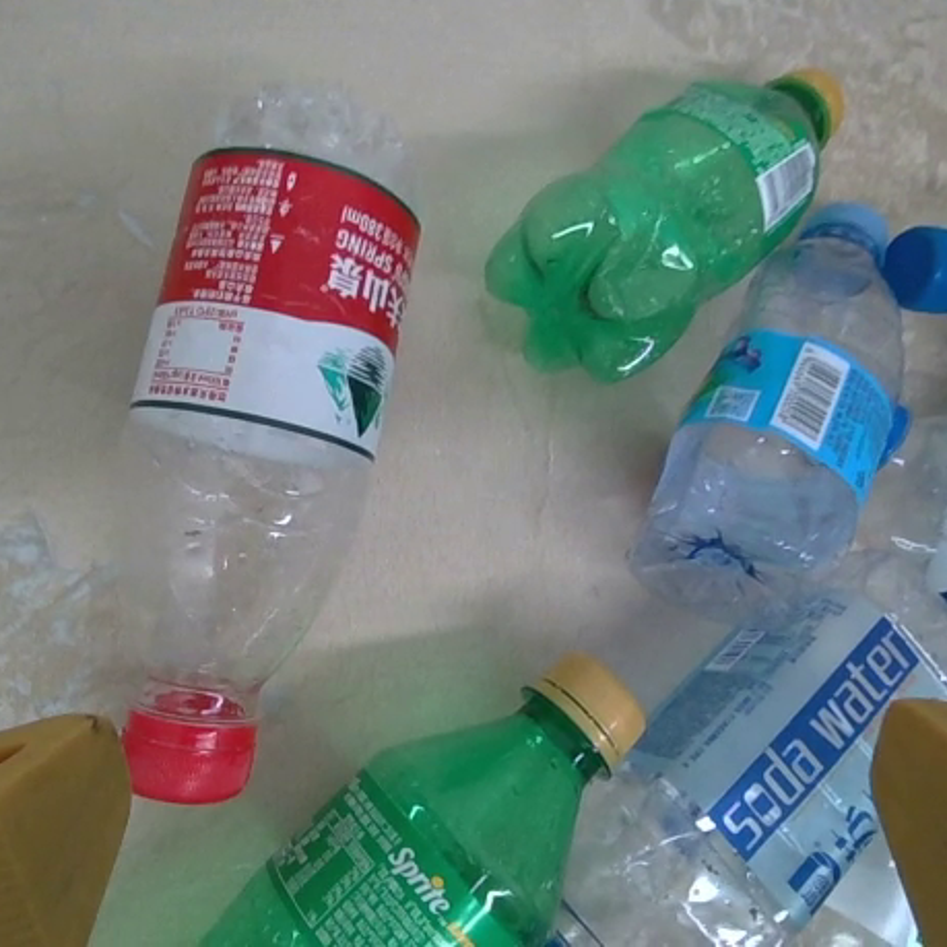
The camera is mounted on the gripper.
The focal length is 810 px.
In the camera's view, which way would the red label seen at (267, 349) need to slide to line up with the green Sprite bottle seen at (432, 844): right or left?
Right
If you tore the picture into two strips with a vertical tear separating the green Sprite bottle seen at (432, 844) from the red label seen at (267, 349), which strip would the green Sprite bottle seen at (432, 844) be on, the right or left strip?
Right
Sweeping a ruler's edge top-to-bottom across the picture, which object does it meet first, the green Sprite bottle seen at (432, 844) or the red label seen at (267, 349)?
The red label
